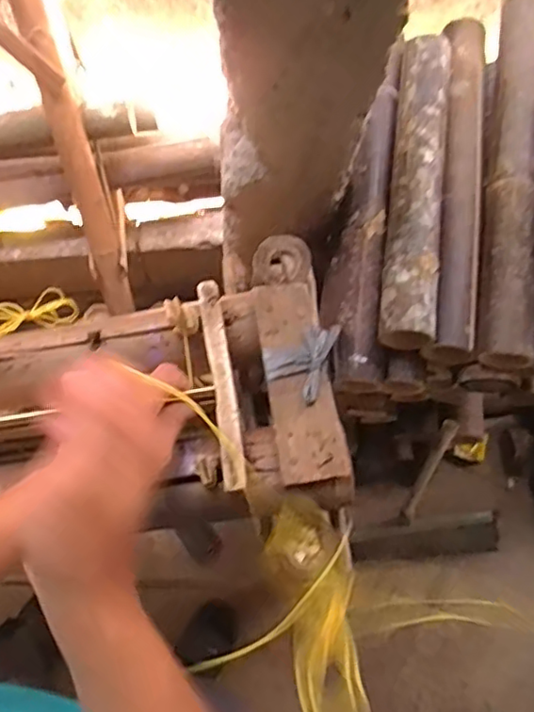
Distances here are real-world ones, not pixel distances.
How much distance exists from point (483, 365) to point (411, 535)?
0.825 metres

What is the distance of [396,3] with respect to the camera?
1.742 ft

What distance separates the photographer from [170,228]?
1.281m

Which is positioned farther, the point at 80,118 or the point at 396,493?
the point at 396,493

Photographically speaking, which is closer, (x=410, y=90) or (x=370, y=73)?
(x=370, y=73)

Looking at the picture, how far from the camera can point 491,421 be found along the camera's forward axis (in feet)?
4.854

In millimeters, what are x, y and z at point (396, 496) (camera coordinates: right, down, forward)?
(304, 330, 1436)

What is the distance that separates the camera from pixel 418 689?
1.318 m

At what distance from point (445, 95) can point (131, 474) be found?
764 millimetres

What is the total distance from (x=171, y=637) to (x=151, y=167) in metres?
0.992

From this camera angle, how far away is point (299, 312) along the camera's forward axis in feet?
1.831

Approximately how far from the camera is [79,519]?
0.271 meters

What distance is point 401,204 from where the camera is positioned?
77.4 centimetres

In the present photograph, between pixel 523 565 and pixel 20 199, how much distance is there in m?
1.320

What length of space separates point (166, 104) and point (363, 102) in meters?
0.994

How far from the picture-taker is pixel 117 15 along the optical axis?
1307mm

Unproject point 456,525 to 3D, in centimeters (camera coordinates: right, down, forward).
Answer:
(44.8, 40.0, 145.4)

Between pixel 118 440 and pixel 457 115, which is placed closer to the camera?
pixel 118 440

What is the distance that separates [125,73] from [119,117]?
0.512 m

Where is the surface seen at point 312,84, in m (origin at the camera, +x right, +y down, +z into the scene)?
(0.047, -0.280, 0.620)

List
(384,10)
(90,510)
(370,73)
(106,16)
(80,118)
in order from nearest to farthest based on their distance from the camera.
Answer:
(90,510) < (384,10) < (370,73) < (80,118) < (106,16)

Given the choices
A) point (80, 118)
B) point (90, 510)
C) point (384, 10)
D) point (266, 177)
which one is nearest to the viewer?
point (90, 510)

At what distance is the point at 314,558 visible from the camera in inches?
21.61
